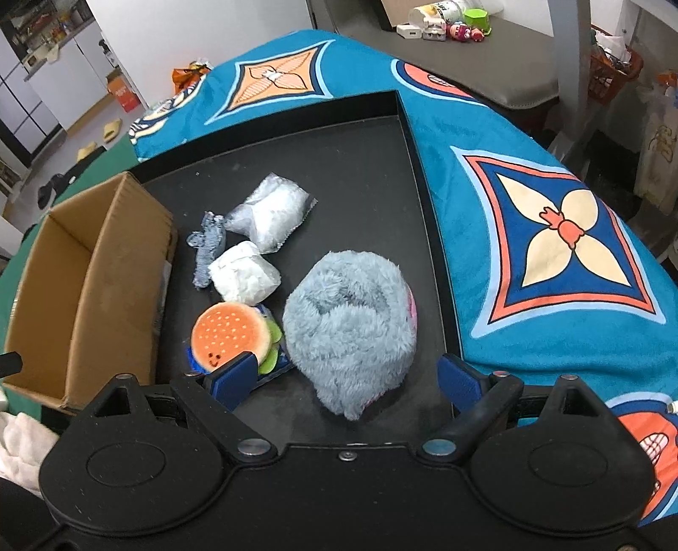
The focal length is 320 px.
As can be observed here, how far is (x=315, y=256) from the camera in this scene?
254 millimetres

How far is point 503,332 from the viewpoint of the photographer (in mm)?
205

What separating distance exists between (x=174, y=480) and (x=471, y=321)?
209mm

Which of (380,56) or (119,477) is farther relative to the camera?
(380,56)

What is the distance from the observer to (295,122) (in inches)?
12.31

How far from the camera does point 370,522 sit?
0.125ft

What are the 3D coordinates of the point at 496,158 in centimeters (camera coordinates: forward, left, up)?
(26.1, -14.1, 11.5)

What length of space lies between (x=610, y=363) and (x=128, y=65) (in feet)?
5.407

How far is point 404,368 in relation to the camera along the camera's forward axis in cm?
16.5

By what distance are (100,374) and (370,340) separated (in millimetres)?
184

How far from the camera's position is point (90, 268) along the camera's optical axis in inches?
6.64

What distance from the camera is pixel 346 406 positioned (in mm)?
166

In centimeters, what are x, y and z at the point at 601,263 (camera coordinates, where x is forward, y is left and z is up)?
(20.5, -21.7, 1.3)

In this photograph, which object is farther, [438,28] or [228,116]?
[438,28]

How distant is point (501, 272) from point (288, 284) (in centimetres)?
16.7

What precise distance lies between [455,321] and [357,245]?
4.10 inches

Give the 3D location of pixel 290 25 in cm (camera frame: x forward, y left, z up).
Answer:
(118.1, 28.6, 126.8)

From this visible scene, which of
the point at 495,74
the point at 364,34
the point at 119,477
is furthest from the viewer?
the point at 364,34

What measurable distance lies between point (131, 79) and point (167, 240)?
1.319 m

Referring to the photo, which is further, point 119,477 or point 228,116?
point 228,116

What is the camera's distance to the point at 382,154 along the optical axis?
0.287 metres

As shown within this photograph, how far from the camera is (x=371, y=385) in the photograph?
0.159 metres

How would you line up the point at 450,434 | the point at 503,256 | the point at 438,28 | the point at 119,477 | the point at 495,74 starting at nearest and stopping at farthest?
the point at 119,477, the point at 450,434, the point at 503,256, the point at 495,74, the point at 438,28
